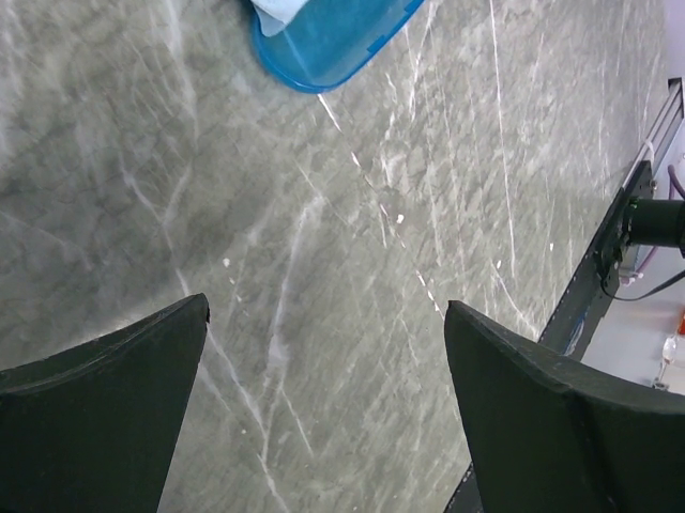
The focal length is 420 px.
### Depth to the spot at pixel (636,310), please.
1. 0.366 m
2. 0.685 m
2. 0.685 m

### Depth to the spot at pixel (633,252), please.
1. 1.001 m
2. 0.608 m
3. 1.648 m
2. 0.608 m

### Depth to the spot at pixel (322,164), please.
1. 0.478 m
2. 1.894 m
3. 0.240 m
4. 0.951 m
3. 0.240 m

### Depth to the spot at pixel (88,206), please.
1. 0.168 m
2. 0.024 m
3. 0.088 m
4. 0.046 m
1. 0.168 m

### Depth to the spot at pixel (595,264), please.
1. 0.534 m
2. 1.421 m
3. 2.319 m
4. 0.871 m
1. 0.534 m

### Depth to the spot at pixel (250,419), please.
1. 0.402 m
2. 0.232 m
2. 0.232 m

